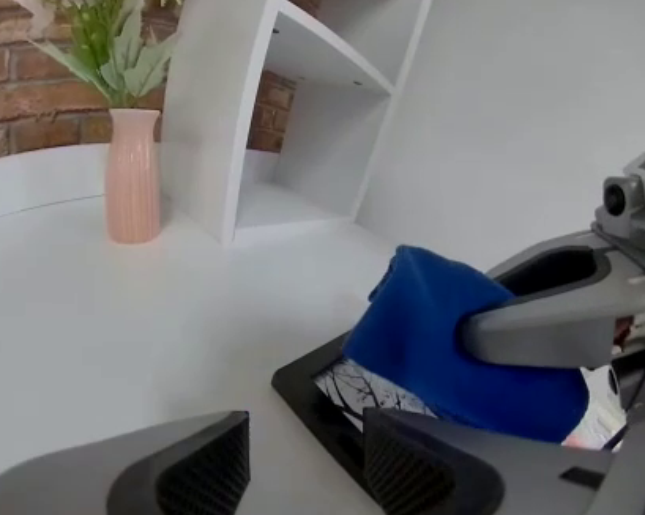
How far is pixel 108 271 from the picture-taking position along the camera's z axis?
0.532ft

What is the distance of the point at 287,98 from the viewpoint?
1.872 ft

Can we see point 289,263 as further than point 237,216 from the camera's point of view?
No

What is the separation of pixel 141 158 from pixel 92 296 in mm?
133

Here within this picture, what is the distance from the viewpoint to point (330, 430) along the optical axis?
0.10 metres

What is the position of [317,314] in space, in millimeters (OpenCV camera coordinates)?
(-4, 49, 201)

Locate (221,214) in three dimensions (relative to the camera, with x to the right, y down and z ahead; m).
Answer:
(-0.109, -0.049, 0.248)

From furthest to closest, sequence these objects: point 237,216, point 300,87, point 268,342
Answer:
point 300,87, point 237,216, point 268,342

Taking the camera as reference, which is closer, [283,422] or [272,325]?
[283,422]

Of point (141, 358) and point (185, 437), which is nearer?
point (185, 437)

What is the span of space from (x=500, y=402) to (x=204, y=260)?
9.97 inches

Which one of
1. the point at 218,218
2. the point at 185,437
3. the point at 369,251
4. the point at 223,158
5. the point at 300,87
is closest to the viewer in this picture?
the point at 185,437

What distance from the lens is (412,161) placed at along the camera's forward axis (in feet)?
1.90

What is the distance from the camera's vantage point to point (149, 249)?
0.21 m

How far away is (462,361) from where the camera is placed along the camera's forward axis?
0.10 m

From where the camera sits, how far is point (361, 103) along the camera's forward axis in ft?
1.31

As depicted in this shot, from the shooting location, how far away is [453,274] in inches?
4.54

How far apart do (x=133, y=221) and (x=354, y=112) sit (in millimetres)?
397

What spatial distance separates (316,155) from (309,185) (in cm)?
6.3

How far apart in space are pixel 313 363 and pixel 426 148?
599mm

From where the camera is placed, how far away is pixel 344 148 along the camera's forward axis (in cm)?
43.9

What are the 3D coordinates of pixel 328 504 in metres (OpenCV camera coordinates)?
(0.005, 0.113, 0.075)

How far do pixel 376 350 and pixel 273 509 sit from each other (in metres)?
0.09
